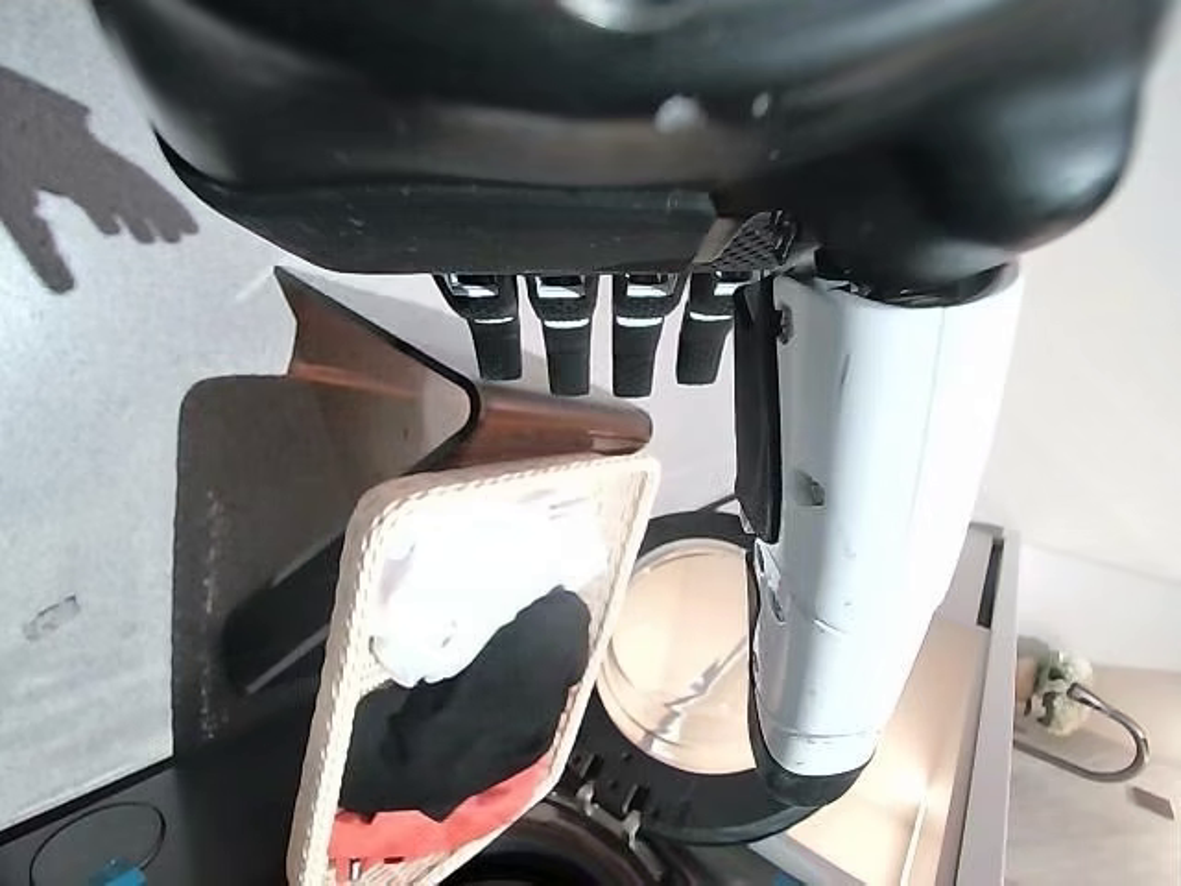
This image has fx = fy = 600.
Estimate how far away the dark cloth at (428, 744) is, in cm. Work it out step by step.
True size: about 22.4 cm
Opposite edges: (340, 794), (588, 655)
Size in the image = sqrt((588 - 340)^2 + (794 - 655)^2) = 284 px
Distance from the camera = focal length * true size / size in the image = 600 * 22.4 / 284 = 47.3 cm
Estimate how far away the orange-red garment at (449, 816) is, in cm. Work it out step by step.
True size: about 17.9 cm
Opposite edges: (329, 848), (533, 794)
Size in the image = sqrt((533 - 329)^2 + (848 - 794)^2) = 211 px
Distance from the camera = focal length * true size / size in the image = 600 * 17.9 / 211 = 50.9 cm
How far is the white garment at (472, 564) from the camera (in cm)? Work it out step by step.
True size: about 17.5 cm
Opposite edges: (372, 635), (567, 499)
Size in the image = sqrt((567 - 372)^2 + (635 - 499)^2) = 238 px
Distance from the camera = focal length * true size / size in the image = 600 * 17.5 / 238 = 44.1 cm
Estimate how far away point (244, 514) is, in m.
0.663
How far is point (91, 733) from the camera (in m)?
0.594
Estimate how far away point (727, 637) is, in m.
0.676
